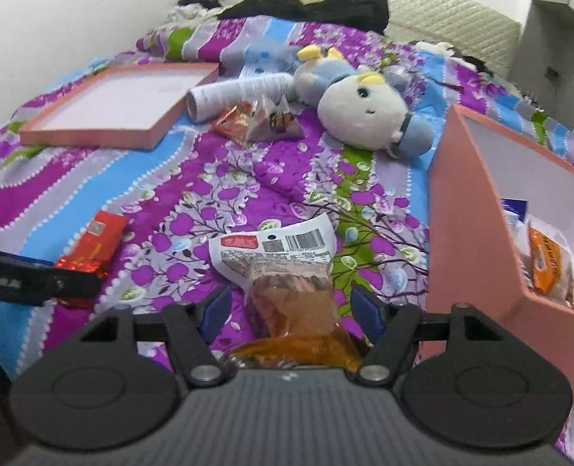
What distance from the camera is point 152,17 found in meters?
1.271

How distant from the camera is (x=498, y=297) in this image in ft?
0.385

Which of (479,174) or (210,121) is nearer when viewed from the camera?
(479,174)

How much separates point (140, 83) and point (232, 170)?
44.6 centimetres

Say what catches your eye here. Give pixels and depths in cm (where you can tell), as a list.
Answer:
- orange snack (547, 253)
- white-and-clear snack bag (283, 261)
- pink box (473, 233): 17.7 cm
- red pack (93, 245): 21.6 cm

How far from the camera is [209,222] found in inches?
11.00

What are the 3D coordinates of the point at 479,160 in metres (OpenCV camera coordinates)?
(0.160, -0.059, 0.196)

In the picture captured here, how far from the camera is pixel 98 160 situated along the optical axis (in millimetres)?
328

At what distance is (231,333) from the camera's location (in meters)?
0.197

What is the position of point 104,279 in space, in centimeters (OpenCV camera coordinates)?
(-15.2, 4.0, 20.3)

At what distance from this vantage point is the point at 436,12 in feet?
4.040

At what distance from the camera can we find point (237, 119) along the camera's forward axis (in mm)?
410

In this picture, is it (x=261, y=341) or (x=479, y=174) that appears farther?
(x=479, y=174)

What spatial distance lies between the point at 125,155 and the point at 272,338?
330mm

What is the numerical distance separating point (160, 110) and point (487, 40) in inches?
78.55

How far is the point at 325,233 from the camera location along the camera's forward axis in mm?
273

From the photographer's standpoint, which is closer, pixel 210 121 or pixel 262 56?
pixel 210 121

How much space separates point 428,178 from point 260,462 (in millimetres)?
416
